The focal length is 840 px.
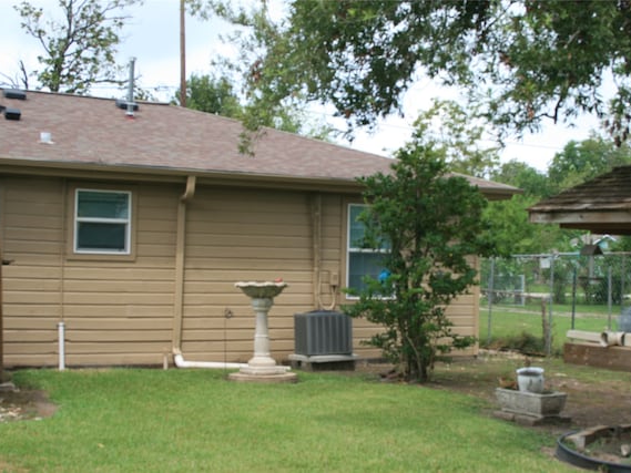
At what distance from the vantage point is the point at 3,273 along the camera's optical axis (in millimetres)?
10992

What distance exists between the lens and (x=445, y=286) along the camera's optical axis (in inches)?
415

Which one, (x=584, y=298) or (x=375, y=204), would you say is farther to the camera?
(x=584, y=298)

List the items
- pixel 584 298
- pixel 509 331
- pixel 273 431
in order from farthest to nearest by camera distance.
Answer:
pixel 584 298 > pixel 509 331 > pixel 273 431

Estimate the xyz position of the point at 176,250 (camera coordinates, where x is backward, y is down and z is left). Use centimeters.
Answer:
(-1181, 20, 194)

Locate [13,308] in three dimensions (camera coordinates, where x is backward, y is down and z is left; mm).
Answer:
(-11022, 936, 3918)

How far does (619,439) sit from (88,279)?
23.3 feet

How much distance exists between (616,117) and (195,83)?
93.3 ft

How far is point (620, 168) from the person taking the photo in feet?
26.3

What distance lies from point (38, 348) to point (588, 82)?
24.8 ft

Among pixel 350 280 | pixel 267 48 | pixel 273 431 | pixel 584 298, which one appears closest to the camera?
pixel 273 431

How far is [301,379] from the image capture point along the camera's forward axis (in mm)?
10738

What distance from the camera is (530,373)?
8.44m

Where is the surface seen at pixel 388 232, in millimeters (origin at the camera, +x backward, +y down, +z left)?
(-10628, -56, -923)

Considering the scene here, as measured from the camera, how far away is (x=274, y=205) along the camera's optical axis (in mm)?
12432

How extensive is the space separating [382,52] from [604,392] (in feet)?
16.9

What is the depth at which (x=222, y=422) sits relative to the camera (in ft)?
25.1

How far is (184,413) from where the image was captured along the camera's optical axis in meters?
8.05

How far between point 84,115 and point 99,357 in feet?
13.3

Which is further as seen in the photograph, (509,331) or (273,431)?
(509,331)

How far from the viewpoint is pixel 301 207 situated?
12.6 m

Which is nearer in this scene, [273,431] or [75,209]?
[273,431]

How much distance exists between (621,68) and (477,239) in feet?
9.96
